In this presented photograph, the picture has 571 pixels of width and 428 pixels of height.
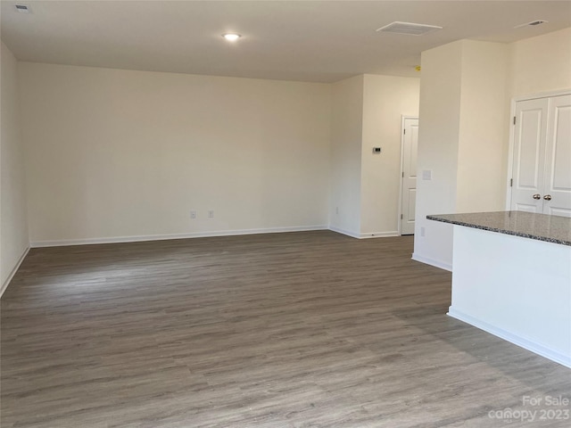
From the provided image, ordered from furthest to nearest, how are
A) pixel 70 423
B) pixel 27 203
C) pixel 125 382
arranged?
pixel 27 203 > pixel 125 382 > pixel 70 423

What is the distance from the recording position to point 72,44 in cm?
538

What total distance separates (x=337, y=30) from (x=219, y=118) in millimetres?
3412

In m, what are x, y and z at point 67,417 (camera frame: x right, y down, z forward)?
(-1.14, 1.07, 2.38)

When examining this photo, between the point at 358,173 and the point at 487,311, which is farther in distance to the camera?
the point at 358,173

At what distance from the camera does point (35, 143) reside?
263 inches

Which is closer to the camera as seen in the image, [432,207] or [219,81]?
[432,207]

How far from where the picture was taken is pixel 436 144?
223 inches

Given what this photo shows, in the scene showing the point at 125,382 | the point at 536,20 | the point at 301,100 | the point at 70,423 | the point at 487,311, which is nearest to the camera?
the point at 70,423

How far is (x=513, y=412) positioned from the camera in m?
2.44

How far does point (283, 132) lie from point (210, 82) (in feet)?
5.03

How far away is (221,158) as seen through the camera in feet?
25.5

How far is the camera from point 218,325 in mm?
3738

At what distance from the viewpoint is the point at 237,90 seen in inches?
305

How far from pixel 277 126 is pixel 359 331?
5.20 meters

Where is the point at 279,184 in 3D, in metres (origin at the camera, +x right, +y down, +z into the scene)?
(-0.10, -0.54, 8.25)

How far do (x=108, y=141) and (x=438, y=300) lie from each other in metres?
5.36

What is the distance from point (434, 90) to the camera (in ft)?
18.5

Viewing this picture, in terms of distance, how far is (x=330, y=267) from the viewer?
5668 mm

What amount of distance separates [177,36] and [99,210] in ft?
10.9

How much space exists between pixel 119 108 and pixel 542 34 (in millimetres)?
5768

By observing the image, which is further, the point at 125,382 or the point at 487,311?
the point at 487,311

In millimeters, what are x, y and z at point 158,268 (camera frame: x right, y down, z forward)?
(-1555, 671, 5578)
